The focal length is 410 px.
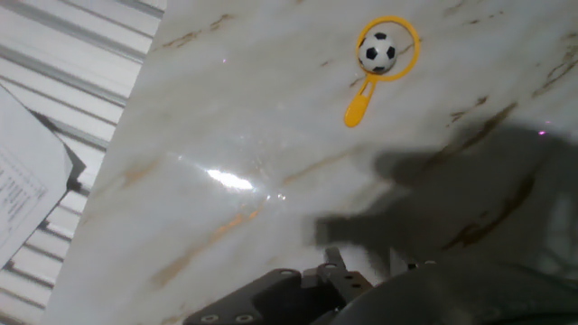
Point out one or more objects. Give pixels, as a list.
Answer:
- bubble ring (411, 50)

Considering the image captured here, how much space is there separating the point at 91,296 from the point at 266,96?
25.3 cm

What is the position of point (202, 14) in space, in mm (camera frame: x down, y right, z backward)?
(-145, -89, -397)

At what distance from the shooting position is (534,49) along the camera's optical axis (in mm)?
397

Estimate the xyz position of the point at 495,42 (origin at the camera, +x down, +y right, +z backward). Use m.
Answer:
(-0.117, 0.194, -0.396)

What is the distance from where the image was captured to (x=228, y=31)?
1.300ft

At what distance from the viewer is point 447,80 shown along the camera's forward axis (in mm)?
395

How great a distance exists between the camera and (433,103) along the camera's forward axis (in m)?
0.394

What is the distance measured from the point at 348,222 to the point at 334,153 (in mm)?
68

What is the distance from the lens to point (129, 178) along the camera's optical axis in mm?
392

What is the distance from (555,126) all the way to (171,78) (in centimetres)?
37.4

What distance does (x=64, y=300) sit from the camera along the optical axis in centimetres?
38.8

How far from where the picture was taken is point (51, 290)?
390mm

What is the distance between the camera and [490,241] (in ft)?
1.286

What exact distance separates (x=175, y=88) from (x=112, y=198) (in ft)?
0.396
